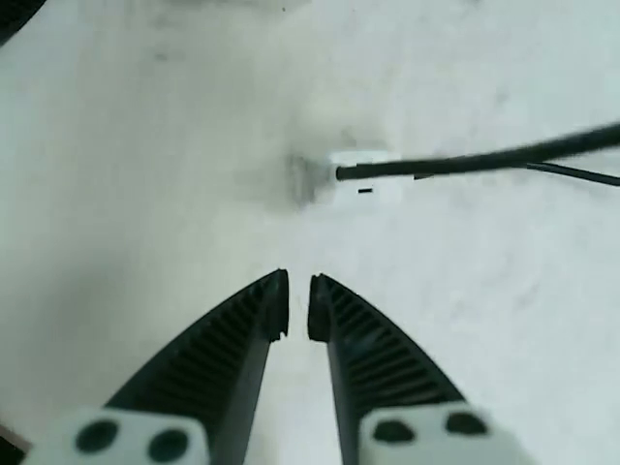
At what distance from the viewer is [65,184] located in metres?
0.21

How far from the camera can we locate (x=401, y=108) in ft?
0.73

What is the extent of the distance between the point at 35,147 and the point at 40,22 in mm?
59

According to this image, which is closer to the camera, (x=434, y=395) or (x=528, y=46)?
(x=434, y=395)

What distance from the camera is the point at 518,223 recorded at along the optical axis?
228 mm

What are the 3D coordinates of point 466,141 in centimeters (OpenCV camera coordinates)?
(8.3, -4.3, 22.5)

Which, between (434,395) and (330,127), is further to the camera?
(330,127)

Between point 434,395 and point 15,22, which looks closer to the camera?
point 434,395

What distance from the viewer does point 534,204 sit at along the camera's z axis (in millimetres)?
229

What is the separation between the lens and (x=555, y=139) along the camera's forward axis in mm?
228

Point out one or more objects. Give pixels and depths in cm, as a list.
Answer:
- small white two-prong plug (363, 178): 21.2 cm

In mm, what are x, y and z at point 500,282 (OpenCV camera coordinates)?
(101, 29, 228)

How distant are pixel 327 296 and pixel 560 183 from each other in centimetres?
17.1

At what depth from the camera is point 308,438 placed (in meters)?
0.22

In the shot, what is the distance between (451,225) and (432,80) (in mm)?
74

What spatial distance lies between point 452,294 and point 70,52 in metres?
0.22

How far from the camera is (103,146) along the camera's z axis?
0.21m

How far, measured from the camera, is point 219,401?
84 millimetres
